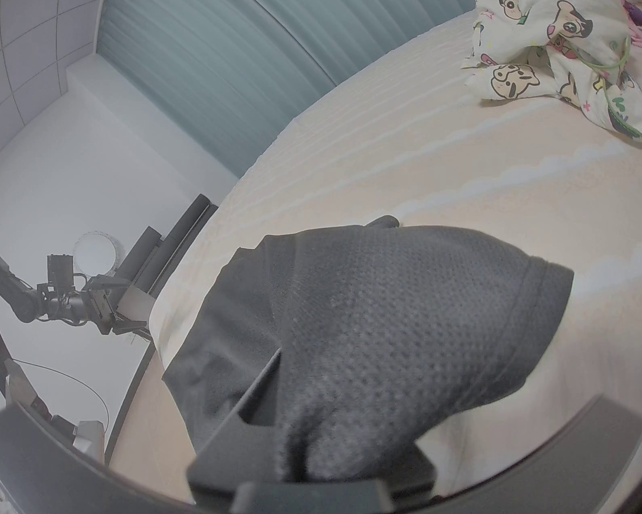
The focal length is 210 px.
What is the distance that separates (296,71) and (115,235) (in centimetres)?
222.8

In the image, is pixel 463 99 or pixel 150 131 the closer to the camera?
pixel 463 99

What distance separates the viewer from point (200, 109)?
1.581 meters

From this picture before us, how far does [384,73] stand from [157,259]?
2.194 metres

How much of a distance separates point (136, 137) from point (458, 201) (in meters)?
2.742

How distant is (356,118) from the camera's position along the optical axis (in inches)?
14.34

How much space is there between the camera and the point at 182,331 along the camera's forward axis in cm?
31.2

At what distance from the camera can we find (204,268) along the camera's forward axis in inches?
16.86

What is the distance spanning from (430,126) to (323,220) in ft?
0.514

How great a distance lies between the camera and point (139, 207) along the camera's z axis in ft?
5.421

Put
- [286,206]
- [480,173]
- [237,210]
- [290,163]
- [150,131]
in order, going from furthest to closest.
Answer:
[150,131] > [237,210] > [290,163] > [286,206] > [480,173]

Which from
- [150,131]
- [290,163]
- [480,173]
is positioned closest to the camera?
[480,173]

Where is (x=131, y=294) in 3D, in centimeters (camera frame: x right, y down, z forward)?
(-185.6, 41.7, 159.3)

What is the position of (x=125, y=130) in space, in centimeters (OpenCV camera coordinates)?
(-205.7, -130.1, 141.7)

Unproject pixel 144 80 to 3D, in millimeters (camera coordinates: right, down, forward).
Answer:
(-1852, -1845, 1291)

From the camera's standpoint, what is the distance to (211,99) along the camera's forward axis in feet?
4.822

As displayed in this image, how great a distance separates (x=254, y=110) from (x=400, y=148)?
6.129 ft

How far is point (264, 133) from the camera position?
1.708 metres

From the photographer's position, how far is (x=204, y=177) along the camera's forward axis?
2066mm

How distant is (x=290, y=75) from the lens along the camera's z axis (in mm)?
1190

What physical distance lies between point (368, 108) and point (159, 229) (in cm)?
227.8

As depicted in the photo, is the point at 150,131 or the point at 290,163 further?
the point at 150,131

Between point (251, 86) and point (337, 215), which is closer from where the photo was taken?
point (337, 215)
